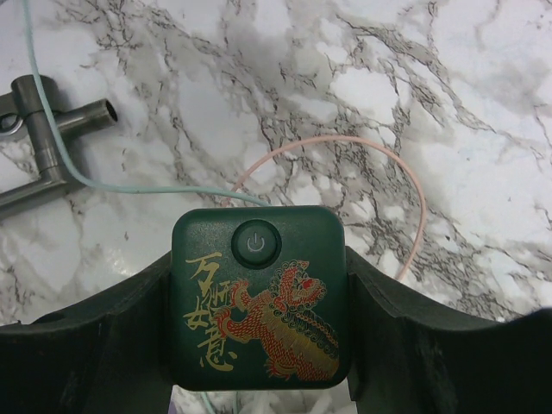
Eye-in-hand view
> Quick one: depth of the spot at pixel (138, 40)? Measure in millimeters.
The depth is 277 millimeters.
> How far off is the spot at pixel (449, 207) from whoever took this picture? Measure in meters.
I'd say 0.261 meters.
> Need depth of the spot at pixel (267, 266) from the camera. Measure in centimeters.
Somewhere near 10.4 centimeters.
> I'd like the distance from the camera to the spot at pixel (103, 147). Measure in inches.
Around 10.4 inches.
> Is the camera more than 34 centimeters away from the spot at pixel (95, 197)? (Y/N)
N.
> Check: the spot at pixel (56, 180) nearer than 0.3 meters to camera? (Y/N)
Y.
